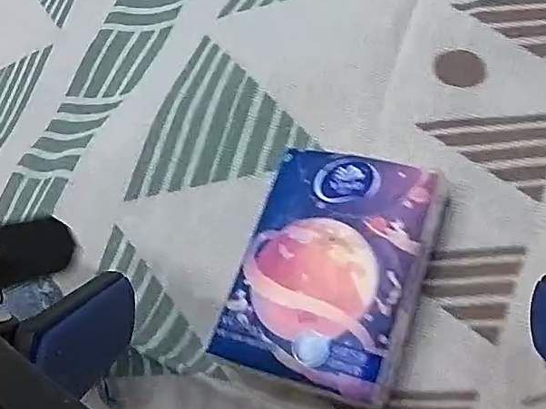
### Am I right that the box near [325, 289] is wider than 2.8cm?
Yes

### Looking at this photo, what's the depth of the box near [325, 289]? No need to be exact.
Around 18cm.

